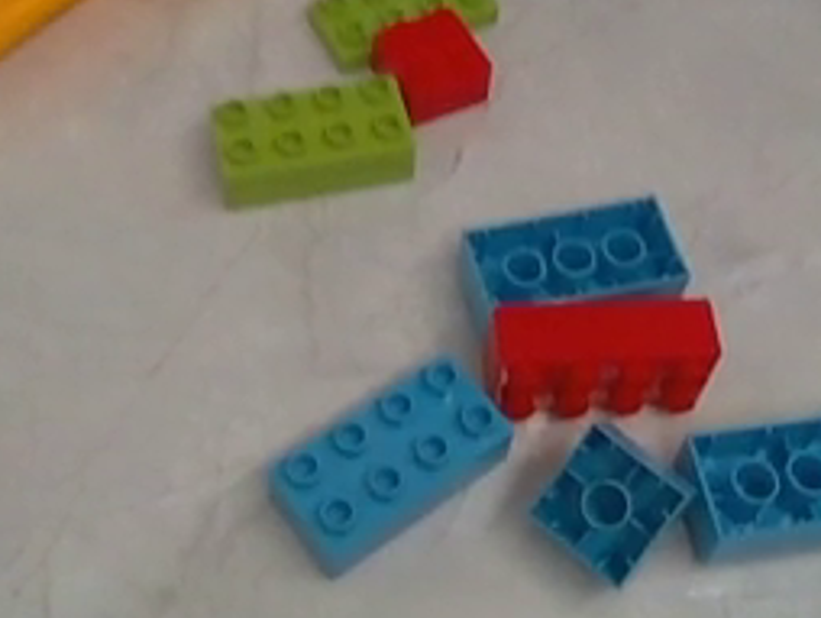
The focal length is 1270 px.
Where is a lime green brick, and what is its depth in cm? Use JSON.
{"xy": [331, 137], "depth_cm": 40.9}
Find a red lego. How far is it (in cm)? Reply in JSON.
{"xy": [625, 354], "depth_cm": 35.6}
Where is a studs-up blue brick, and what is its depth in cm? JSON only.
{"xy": [360, 483], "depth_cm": 34.5}
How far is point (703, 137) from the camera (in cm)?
44.2
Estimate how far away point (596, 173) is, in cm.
43.2
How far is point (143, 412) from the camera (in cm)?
37.6
